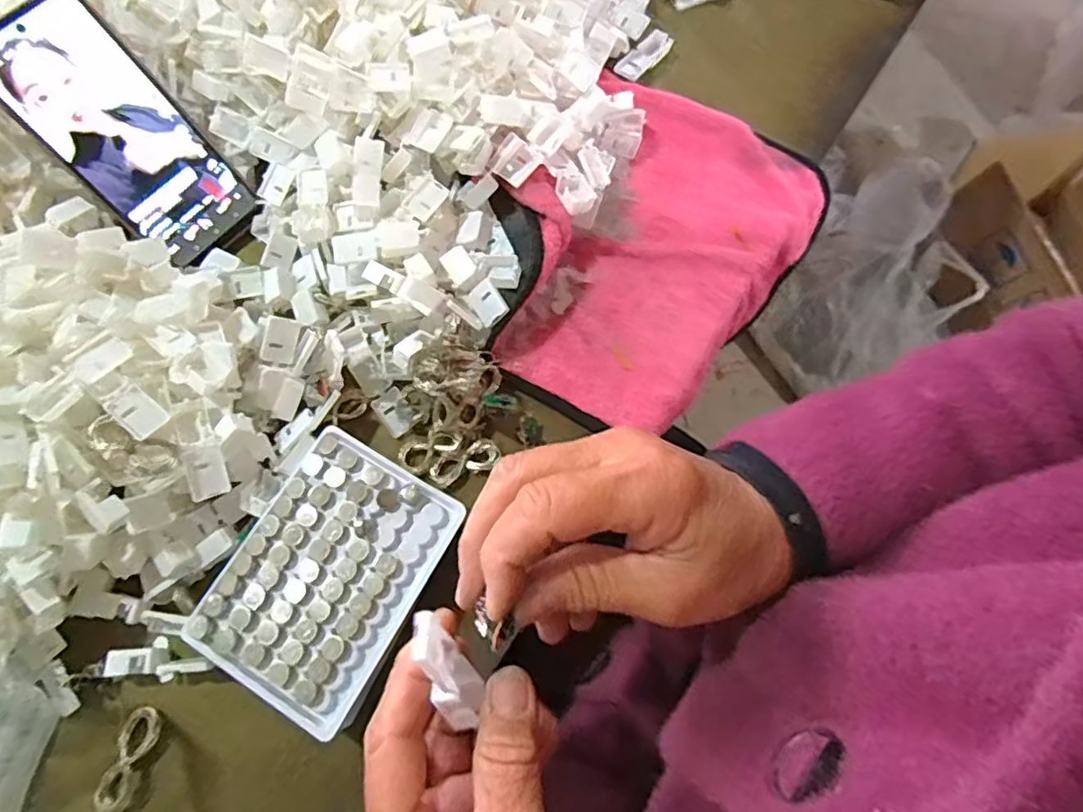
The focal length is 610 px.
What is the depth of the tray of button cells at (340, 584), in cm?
32.7
